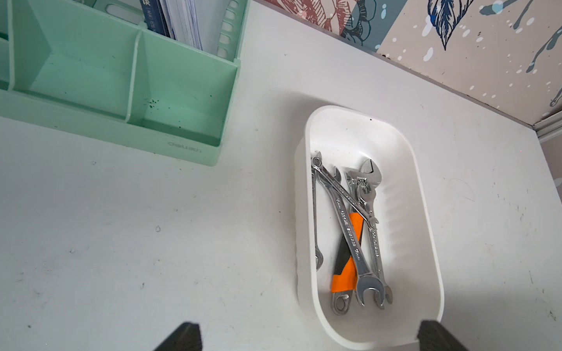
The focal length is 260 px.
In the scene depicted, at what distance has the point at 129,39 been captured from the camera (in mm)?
255

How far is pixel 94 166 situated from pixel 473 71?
2.428 ft

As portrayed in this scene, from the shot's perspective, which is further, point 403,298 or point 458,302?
point 458,302

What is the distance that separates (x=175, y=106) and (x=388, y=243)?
1.042ft

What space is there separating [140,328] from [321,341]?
6.93 inches

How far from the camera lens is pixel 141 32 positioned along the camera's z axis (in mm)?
245

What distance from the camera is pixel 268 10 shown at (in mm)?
452

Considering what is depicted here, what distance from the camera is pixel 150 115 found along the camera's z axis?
0.313 m

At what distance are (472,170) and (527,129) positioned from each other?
0.341m

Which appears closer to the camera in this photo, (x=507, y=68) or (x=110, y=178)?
(x=110, y=178)

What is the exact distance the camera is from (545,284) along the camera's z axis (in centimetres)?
44.5

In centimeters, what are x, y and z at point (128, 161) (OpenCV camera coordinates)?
(-15.3, -1.3, 29.0)

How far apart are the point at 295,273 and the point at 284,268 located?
15mm

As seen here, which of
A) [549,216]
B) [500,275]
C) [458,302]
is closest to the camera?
[458,302]

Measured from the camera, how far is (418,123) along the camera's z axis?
1.586ft

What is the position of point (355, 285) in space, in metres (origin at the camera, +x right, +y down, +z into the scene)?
(0.089, 0.122, 0.298)

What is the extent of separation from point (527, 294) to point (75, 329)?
63.8 centimetres

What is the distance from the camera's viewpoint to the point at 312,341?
279 mm

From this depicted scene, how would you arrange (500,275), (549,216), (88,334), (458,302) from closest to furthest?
(88,334), (458,302), (500,275), (549,216)

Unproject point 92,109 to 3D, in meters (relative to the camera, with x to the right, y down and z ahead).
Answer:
(-0.174, -0.058, 0.271)

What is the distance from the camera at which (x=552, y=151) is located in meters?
0.667

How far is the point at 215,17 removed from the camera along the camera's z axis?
1.142 ft

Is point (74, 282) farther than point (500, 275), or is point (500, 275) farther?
point (500, 275)
